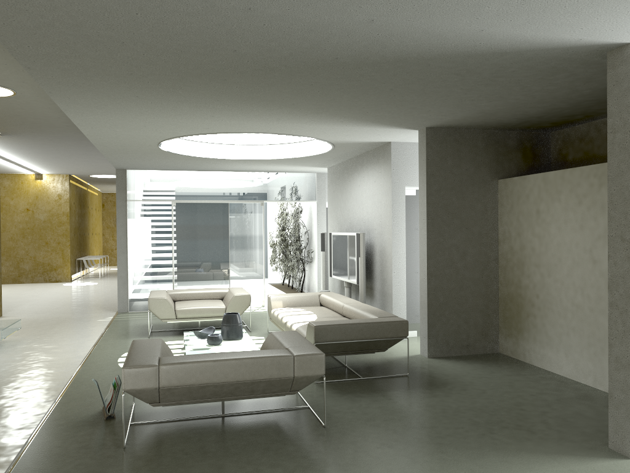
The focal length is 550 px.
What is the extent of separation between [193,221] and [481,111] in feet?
21.5

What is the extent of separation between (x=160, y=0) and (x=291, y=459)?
2.87 m

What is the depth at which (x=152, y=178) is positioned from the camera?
34.2ft

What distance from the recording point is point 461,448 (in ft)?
12.4

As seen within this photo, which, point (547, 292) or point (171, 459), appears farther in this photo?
point (547, 292)

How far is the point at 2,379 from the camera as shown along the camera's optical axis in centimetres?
565

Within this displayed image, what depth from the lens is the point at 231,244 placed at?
10.8m

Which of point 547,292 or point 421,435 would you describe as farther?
point 547,292

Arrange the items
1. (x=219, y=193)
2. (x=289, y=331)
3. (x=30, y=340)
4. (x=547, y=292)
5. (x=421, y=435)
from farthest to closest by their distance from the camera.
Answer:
(x=219, y=193) → (x=30, y=340) → (x=547, y=292) → (x=289, y=331) → (x=421, y=435)

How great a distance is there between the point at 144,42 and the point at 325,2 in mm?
1264

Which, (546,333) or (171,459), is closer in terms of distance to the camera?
(171,459)

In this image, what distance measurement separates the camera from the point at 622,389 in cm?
362

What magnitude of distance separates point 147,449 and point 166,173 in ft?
24.3

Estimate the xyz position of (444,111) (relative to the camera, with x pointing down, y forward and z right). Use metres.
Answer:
(-1.26, 5.54, 1.31)

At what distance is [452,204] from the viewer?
6471 mm

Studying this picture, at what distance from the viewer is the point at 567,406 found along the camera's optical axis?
4611 mm

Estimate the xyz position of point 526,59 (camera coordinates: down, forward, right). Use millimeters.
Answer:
(-1247, 3848, 1495)

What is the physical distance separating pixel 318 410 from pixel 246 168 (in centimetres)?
655

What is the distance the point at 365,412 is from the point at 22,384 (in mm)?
3480

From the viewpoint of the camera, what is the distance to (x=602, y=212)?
5.02 m

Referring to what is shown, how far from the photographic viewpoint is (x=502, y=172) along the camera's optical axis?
6.64 metres

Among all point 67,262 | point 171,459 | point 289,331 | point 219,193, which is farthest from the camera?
point 67,262

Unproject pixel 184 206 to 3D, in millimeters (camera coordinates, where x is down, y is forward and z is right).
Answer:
(-576, 10538, -2525)
